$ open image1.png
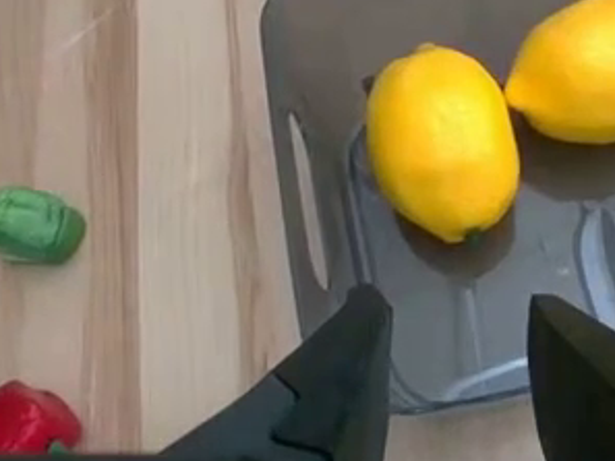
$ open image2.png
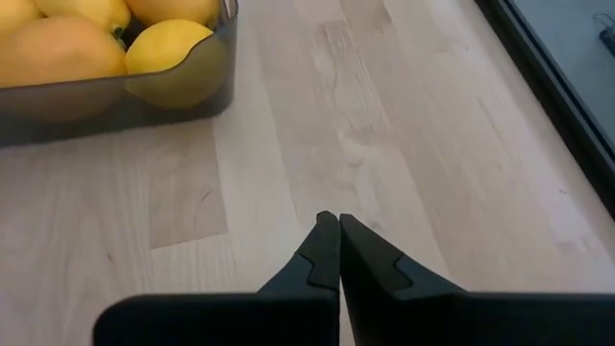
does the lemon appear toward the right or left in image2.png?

left

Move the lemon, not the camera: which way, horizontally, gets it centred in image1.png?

left

